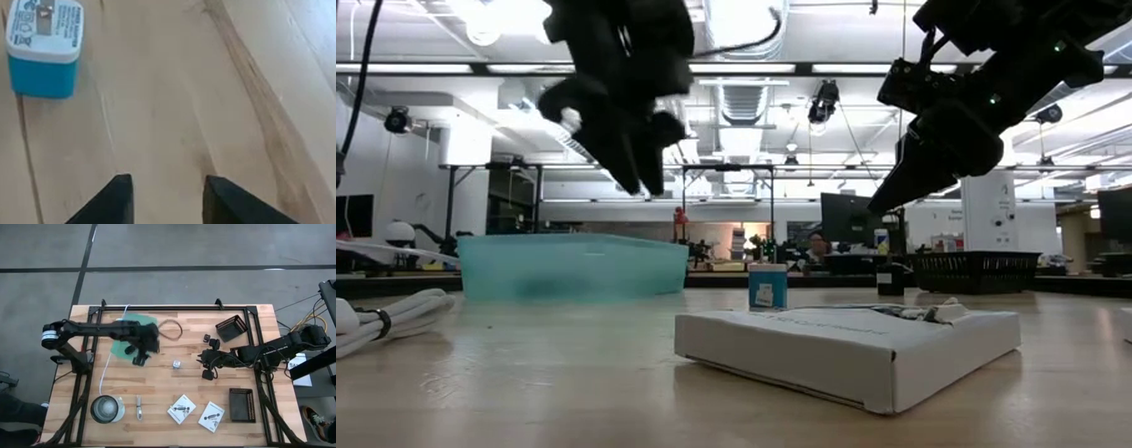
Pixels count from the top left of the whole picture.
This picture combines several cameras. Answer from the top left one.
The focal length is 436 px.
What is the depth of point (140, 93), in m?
0.228
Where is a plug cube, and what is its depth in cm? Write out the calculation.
Position in the image: (44, 46)
Opposite edges: (6, 40), (82, 40)
Size in pixels = 82 − 6 = 76 px
True size ≈ 3.2 cm
Distance from the camera = focal length × true size ÷ size in pixels = 436 × 3.2 ÷ 76 = 18.4 cm
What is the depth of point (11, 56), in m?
0.187
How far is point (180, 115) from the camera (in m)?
0.226
